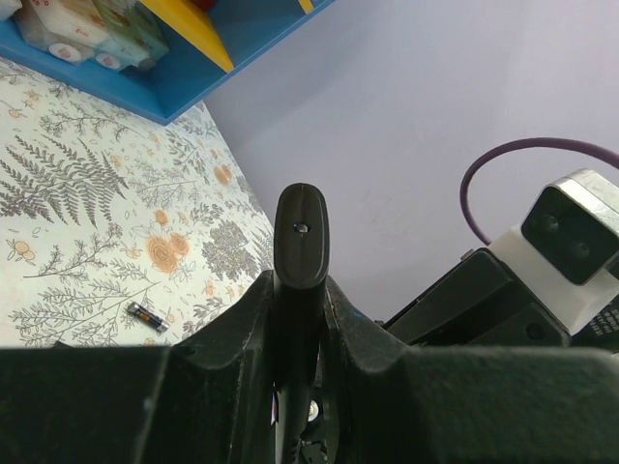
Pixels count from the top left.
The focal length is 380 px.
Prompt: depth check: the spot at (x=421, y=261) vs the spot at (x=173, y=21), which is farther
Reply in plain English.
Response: The spot at (x=421, y=261) is the more distant one.

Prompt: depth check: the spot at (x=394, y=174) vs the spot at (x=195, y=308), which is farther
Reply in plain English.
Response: The spot at (x=394, y=174) is the more distant one.

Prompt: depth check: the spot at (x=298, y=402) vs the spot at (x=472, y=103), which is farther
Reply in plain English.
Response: The spot at (x=472, y=103) is the more distant one.

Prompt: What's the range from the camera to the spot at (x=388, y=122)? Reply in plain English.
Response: The depth is 74.5cm.

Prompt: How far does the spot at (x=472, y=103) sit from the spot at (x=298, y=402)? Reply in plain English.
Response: 73.1cm

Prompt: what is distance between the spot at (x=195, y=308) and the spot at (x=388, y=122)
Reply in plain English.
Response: Around 52.7cm.

